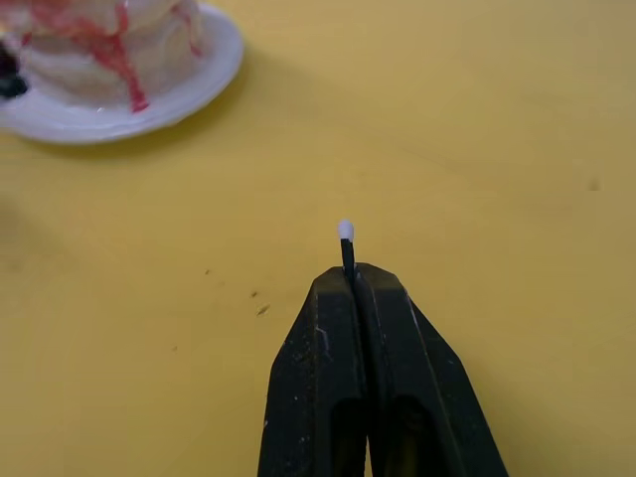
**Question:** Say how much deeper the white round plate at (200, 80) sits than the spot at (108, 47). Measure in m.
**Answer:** 0.026

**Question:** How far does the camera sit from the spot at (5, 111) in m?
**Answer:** 0.164

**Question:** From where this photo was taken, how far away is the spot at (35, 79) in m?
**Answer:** 0.162

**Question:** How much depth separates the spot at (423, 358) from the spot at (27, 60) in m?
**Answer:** 0.090

